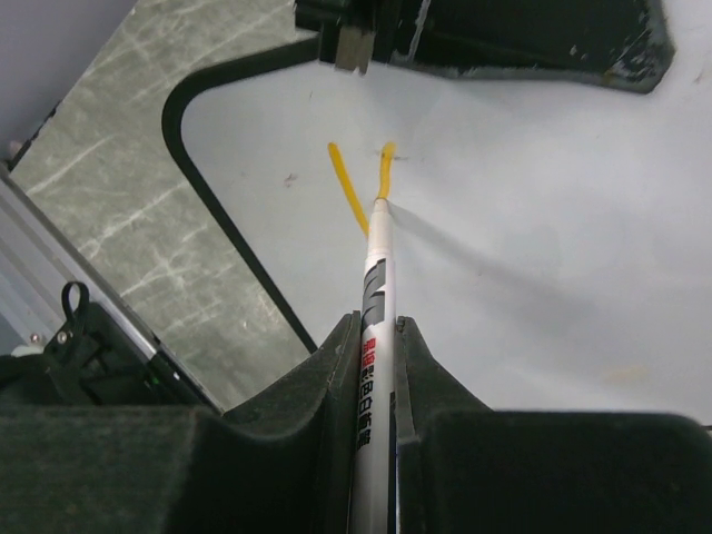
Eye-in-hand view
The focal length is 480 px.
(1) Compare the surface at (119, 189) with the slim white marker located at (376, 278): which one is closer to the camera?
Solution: Looking at the surface at (119, 189) and the slim white marker located at (376, 278), what sits nearer the lens is the slim white marker located at (376, 278).
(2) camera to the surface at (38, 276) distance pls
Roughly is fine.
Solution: The scene depth at the surface at (38, 276) is 19 inches.
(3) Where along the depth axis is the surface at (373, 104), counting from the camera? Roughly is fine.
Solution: The distance from the camera to the surface at (373, 104) comes out to 6 inches.
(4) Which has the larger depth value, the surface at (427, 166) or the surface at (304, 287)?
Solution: Checking the surface at (427, 166) against the surface at (304, 287), the farther from the camera turns out to be the surface at (304, 287).
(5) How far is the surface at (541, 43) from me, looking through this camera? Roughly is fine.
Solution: The estimated depth of the surface at (541, 43) from the camera is 5 inches.
